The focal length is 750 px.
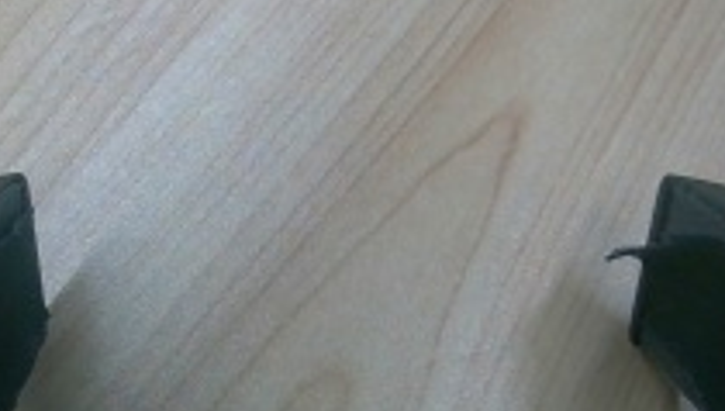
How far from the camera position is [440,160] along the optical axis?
0.374 ft

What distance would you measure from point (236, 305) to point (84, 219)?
0.084 feet

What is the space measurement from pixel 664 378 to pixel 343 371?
4.2 cm

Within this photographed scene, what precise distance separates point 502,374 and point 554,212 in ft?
0.085

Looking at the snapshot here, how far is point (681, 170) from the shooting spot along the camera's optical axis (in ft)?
0.385

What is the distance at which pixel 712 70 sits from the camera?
0.414ft

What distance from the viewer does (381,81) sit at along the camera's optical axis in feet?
0.392

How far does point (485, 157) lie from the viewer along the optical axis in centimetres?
11.5

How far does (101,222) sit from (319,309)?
33 mm

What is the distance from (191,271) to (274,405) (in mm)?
22

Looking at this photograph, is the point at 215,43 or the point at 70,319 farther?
the point at 215,43

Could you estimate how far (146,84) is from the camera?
11.5cm

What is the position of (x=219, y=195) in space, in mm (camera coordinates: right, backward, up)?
(-21, -108, 1)

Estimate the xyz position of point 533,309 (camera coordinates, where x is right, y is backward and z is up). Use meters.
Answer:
(0.023, -0.105, -0.014)

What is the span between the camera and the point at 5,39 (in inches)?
4.58

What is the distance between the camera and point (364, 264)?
105 mm

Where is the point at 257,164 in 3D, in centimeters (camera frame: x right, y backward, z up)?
(-1.6, -11.1, 0.6)

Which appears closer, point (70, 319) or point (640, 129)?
point (70, 319)

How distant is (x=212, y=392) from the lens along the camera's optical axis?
0.312 feet

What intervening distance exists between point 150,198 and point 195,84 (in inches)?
0.82
